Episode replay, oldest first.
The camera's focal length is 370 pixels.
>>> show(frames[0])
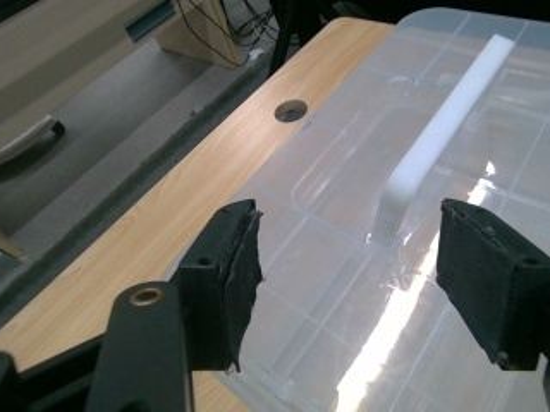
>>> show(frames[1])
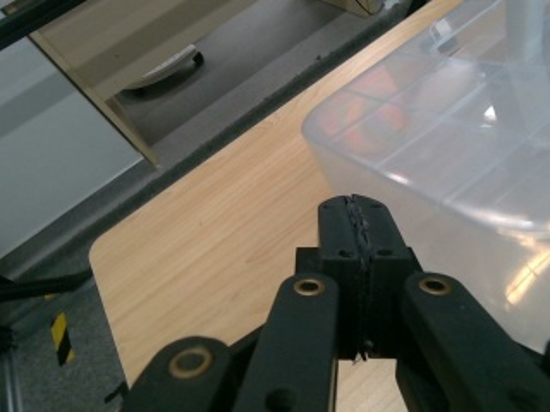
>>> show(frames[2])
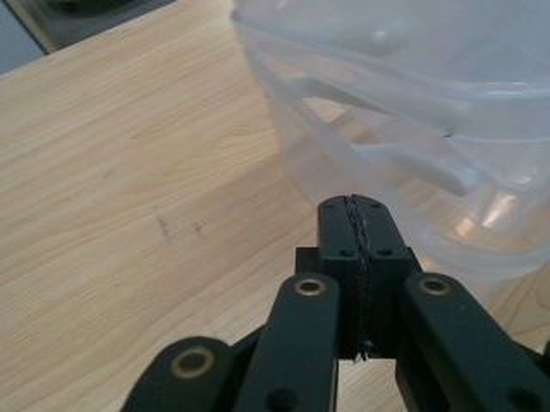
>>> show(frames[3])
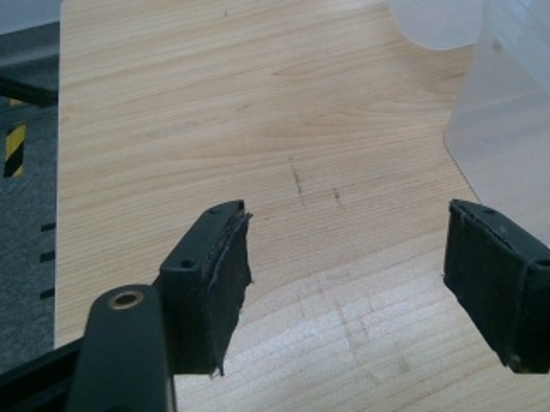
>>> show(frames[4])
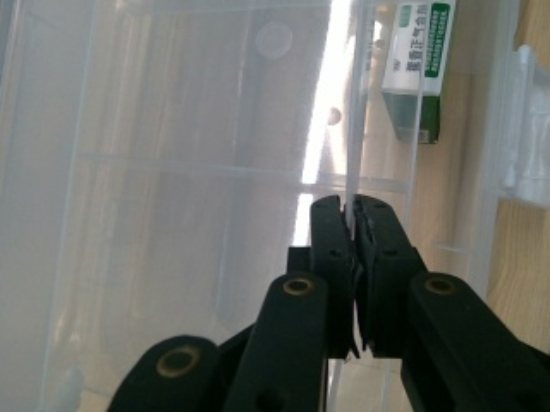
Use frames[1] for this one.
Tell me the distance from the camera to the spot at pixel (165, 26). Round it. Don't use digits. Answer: one hundred thirty-two centimetres
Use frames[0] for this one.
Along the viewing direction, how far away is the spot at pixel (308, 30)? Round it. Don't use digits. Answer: one hundred forty-six centimetres
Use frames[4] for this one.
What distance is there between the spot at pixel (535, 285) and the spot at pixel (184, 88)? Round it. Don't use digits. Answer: twenty-five centimetres
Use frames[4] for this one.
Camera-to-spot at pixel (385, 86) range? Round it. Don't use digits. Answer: seventeen centimetres
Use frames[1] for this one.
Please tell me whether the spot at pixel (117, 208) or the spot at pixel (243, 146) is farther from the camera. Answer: the spot at pixel (117, 208)
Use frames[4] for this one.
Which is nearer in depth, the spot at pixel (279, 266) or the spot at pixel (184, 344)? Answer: the spot at pixel (184, 344)
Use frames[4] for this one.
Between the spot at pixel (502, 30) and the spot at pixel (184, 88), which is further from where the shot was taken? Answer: the spot at pixel (184, 88)
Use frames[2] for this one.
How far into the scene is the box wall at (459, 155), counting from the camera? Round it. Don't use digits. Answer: twenty-six centimetres
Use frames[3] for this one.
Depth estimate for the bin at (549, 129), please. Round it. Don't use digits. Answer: fifteen centimetres
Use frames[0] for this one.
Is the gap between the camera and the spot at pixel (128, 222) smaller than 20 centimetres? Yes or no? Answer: no
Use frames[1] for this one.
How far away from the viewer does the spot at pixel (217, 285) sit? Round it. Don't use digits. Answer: forty centimetres
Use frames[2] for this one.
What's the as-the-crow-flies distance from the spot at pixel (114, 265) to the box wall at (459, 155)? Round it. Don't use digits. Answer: twenty-six centimetres
